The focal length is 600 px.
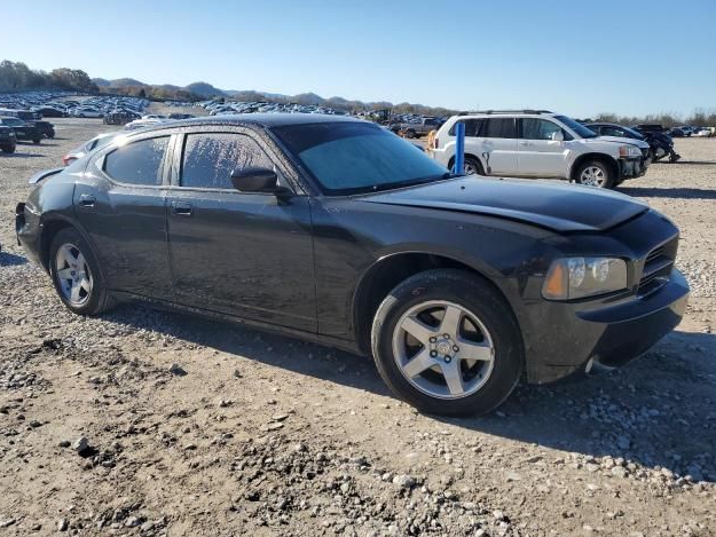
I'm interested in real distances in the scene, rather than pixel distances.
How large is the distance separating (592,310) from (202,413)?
2.18m

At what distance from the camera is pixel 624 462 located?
2.83 metres

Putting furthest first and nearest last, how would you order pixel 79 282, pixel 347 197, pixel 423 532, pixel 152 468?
pixel 79 282 → pixel 347 197 → pixel 152 468 → pixel 423 532

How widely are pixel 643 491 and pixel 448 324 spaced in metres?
1.15

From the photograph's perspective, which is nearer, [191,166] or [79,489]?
[79,489]

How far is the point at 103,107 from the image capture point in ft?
259

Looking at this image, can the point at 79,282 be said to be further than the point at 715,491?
Yes

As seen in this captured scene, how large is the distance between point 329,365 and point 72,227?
254 cm

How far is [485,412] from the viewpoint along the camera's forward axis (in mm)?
3155

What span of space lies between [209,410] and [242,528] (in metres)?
1.12

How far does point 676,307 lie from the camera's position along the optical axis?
3.31m

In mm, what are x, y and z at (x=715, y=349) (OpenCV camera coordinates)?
(2452, 558, 4140)

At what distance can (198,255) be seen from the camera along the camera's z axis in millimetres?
4093

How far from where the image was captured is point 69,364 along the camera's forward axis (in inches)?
164

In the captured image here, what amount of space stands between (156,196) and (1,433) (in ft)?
6.00

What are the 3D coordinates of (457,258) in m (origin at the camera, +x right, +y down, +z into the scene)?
(0.51, -0.05, 3.08)

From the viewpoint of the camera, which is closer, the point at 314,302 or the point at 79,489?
the point at 79,489

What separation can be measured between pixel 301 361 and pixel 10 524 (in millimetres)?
1983

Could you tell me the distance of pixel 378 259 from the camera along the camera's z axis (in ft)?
10.9

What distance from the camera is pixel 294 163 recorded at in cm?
374

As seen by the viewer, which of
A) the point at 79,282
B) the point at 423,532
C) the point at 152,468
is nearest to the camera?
the point at 423,532

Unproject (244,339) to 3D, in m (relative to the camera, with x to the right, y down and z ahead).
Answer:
(-0.86, 0.54, 4.56)

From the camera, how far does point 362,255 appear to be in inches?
133
